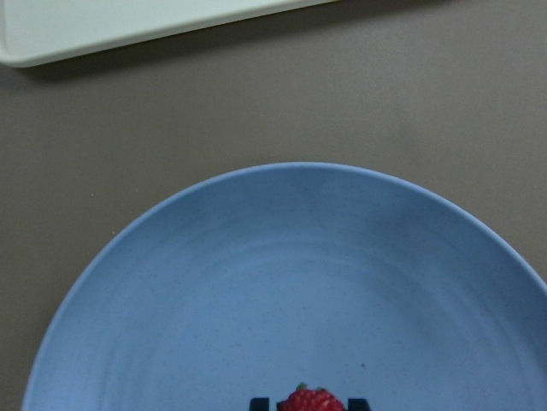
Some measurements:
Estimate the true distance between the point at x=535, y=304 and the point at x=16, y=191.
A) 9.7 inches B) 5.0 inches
A
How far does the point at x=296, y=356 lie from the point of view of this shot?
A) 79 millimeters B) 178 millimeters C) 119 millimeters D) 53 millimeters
B
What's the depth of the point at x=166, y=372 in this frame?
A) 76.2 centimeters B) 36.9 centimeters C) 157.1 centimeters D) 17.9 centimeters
D
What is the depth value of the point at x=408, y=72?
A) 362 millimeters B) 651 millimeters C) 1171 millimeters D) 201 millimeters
D
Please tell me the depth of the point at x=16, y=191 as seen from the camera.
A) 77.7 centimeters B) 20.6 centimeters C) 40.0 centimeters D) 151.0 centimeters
B
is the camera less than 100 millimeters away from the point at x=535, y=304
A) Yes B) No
B
